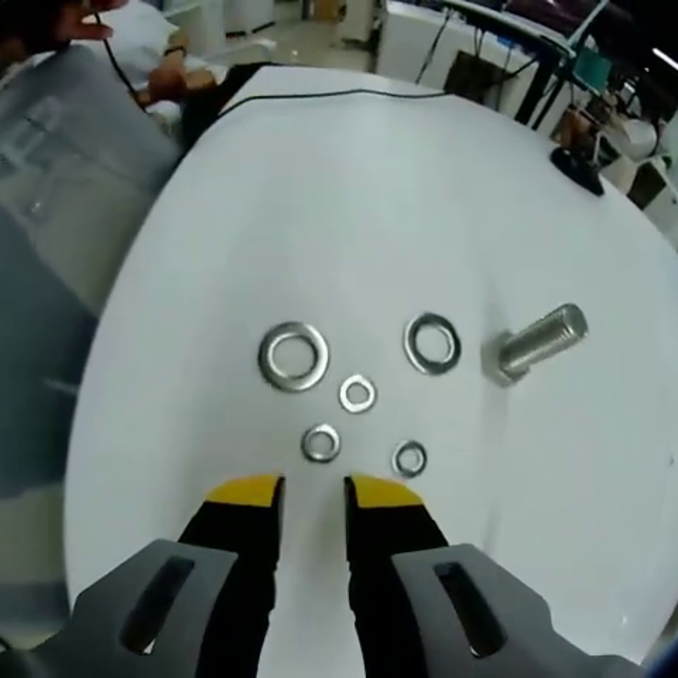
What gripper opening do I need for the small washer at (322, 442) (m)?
0.018
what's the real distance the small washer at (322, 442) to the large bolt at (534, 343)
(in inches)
4.5
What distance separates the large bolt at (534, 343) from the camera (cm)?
11.2
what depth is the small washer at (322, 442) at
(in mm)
139
